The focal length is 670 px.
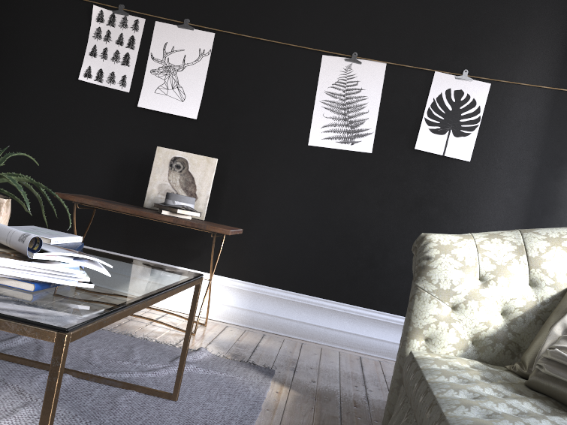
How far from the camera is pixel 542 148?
4.76m

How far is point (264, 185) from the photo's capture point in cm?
491

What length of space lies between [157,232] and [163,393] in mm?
2283

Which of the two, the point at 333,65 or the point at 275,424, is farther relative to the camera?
the point at 333,65

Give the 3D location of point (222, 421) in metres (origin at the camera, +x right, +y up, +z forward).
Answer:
(-0.25, -0.86, 2.69)

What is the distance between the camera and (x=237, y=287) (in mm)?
4902

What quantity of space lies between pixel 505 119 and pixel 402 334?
237 centimetres

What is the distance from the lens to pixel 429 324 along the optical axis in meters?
2.94

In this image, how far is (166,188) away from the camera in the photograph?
15.3ft

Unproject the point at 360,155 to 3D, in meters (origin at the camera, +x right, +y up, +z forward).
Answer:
(0.56, 0.41, 4.86)

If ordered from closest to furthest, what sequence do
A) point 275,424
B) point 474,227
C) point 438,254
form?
1. point 275,424
2. point 438,254
3. point 474,227

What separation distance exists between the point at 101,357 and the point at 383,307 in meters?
2.27

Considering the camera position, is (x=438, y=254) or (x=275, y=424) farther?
(x=438, y=254)

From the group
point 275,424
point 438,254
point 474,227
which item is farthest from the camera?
point 474,227

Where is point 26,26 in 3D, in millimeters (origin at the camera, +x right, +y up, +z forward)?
(-1932, 1395, 5070)

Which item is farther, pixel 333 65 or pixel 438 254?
pixel 333 65

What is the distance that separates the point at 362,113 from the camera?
191 inches

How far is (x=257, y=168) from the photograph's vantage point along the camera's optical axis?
4.92 meters

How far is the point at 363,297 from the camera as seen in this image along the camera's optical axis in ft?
15.9

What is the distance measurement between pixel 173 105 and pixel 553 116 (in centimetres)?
272

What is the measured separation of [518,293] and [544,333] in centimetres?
30

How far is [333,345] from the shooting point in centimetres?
482

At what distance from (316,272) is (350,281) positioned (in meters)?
0.25
